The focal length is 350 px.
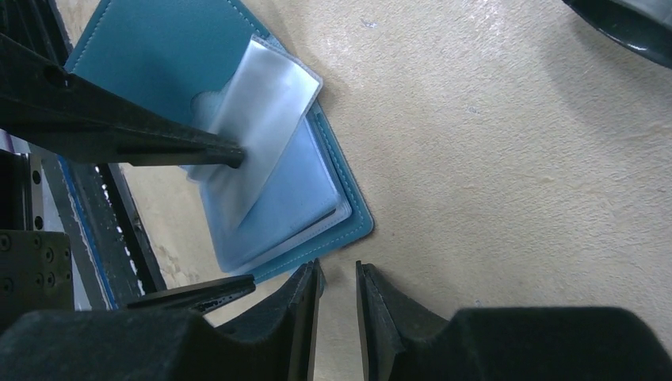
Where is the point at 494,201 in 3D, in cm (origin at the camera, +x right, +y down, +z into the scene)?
(5.4, 0.2, 12.2)

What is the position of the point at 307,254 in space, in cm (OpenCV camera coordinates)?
(-1.7, 3.0, 17.2)

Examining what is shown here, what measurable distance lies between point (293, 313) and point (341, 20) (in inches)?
4.73

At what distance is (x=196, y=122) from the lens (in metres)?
0.185

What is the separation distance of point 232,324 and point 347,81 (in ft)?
0.355

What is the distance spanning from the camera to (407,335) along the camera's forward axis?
0.064m

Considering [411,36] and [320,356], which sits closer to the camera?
[411,36]

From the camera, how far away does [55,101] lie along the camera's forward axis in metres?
0.107

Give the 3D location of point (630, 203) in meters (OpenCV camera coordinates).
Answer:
(0.086, 0.003, 0.101)

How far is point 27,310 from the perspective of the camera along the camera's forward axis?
0.123 m

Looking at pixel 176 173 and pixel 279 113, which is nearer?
pixel 279 113

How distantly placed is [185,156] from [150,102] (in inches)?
1.67

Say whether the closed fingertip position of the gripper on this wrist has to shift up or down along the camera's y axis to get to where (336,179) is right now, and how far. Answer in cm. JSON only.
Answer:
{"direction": "up", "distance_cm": 4.2}

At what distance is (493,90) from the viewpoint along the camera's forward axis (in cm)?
11.7

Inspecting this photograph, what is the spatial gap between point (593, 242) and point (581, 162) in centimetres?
2.6

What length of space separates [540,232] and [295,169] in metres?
0.102

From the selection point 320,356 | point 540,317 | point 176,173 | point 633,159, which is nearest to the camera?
point 540,317

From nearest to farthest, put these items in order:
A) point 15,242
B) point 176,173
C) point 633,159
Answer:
point 633,159 → point 15,242 → point 176,173

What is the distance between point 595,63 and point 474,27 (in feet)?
0.127

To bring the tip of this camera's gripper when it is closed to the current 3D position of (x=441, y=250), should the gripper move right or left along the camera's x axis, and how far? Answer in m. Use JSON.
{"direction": "right", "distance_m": 0.042}

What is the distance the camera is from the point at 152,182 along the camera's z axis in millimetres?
256

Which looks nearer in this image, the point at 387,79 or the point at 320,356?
the point at 387,79

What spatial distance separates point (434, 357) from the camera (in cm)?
4.6

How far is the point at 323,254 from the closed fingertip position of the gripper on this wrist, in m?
0.025

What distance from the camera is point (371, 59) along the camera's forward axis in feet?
0.461

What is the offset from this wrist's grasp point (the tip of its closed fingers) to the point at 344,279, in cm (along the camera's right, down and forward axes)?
(0.3, 0.5, 2.0)

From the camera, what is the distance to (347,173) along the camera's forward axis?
0.153m
